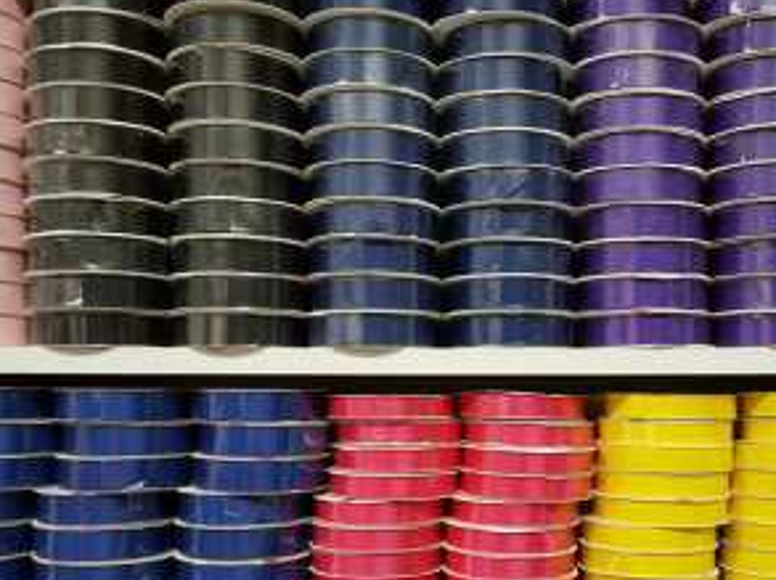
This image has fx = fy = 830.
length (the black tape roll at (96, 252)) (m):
0.084
